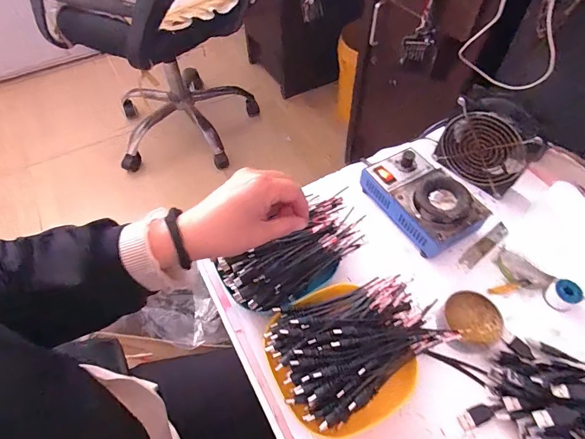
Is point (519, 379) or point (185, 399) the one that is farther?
point (185, 399)

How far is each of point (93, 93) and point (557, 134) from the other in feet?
5.233

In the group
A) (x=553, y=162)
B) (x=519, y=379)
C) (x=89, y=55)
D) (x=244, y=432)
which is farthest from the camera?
(x=89, y=55)

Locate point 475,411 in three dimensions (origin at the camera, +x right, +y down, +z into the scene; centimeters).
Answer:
(18.3, 19.2, 35.9)

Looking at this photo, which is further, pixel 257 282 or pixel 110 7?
pixel 110 7

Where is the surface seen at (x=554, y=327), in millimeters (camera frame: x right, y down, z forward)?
(300, 124, 411)

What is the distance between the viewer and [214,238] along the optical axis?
0.315 metres

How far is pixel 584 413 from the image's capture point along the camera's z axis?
0.333m

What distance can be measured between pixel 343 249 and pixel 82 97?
150.6cm

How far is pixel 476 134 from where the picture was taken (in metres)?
0.497

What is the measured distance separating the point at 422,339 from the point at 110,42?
3.370ft

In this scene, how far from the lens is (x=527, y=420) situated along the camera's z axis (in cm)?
33.8

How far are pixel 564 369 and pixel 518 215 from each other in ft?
0.692

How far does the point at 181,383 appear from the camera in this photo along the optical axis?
0.473 meters

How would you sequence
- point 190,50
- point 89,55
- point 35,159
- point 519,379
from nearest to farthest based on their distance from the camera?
point 519,379
point 190,50
point 35,159
point 89,55

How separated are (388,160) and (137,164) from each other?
3.251 feet

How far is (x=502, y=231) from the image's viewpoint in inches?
19.12

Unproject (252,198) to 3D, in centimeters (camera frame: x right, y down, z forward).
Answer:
(-3.4, -1.8, 30.7)

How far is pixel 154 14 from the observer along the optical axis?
0.869 m

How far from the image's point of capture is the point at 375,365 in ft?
1.145

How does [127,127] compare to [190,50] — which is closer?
[190,50]

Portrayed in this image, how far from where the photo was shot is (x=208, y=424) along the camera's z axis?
46.4 centimetres

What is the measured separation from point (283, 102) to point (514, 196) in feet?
3.500
